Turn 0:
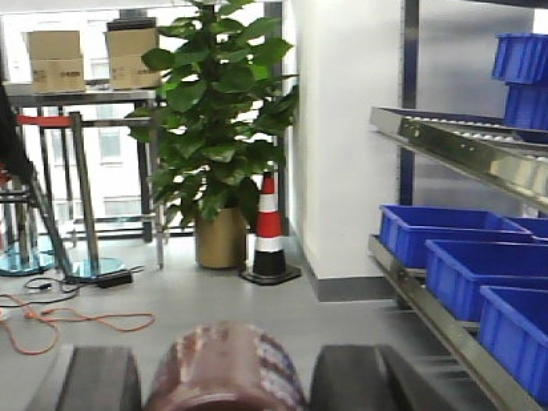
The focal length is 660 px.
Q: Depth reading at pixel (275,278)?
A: Somewhere near 314 centimeters.
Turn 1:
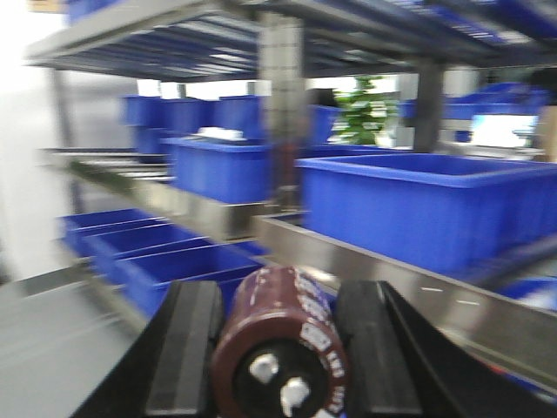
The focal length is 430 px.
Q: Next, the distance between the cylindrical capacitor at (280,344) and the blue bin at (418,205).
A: Somewhere around 65 centimeters.
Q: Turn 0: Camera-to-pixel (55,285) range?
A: Looks like 306 centimeters.
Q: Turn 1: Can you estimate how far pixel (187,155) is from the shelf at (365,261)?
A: My estimate is 65 centimeters.
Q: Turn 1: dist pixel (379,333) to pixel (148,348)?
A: Approximately 5 centimeters.
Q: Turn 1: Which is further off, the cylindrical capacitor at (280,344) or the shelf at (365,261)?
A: The shelf lies farther out.
